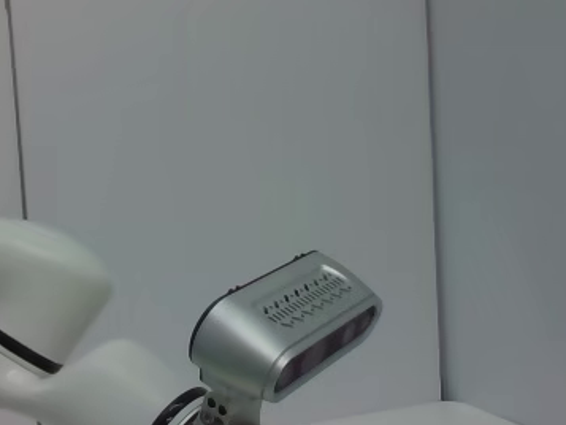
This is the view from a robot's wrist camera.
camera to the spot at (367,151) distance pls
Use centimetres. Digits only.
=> 91.7
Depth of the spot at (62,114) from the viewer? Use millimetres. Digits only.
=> 794
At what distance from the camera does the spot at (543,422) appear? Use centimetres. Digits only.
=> 85.6
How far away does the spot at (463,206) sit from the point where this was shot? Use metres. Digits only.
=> 0.920
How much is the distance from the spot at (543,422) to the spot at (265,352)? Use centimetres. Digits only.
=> 52.2
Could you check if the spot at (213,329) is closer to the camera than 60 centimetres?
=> Yep.
